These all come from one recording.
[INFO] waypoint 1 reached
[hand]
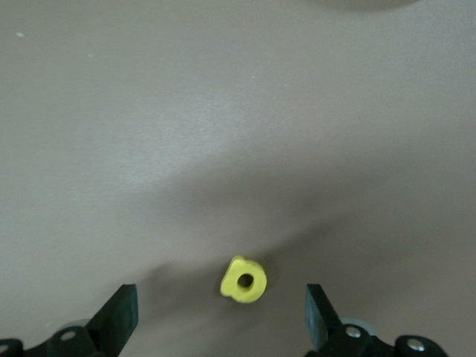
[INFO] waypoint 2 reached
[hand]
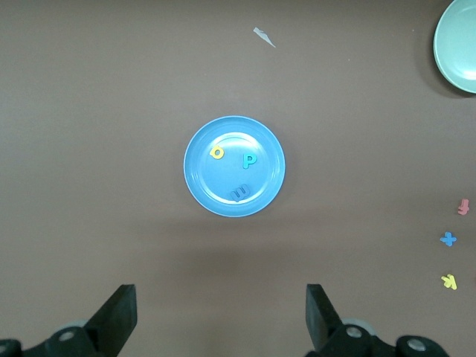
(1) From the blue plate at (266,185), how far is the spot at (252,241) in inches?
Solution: roughly 4.8 inches
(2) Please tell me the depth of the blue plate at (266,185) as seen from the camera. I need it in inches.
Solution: roughly 22.7 inches
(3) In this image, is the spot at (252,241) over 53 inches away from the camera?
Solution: no
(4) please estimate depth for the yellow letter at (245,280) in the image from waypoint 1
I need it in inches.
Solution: roughly 7.1 inches
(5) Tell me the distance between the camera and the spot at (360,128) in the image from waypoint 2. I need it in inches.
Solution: roughly 22.9 inches
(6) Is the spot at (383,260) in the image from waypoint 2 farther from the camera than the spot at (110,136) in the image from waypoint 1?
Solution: yes
